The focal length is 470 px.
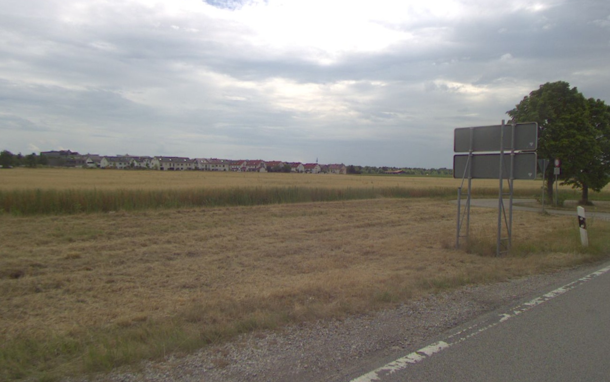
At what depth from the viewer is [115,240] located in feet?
35.7

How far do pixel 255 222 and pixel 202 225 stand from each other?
1889mm

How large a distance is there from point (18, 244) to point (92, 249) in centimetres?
175

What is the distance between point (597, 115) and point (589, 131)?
603cm

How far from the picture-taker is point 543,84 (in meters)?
33.2

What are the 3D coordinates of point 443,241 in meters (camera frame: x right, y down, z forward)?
(3.33, 1.17, 11.25)

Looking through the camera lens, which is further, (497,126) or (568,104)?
(568,104)

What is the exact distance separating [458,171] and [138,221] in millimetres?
9663

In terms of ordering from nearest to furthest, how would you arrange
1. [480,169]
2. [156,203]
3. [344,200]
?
[480,169], [156,203], [344,200]

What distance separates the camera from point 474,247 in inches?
431

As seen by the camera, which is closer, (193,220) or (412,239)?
(412,239)

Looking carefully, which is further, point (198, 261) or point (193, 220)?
point (193, 220)

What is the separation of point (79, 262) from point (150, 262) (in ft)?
4.04

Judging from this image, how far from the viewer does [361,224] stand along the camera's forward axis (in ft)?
52.0

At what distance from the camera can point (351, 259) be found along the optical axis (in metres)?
9.30

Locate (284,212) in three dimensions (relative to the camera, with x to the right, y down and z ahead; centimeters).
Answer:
(-85, 88, 1928)

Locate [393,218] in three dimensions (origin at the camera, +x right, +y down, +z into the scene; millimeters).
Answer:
(3316, 1001, 17557)

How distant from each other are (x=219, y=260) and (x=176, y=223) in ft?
20.3

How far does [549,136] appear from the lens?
35.6 meters

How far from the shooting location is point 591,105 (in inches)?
1281

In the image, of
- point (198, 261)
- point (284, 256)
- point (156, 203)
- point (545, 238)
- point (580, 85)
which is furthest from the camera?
point (580, 85)

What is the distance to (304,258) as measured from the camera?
31.1 ft

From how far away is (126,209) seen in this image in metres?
18.6
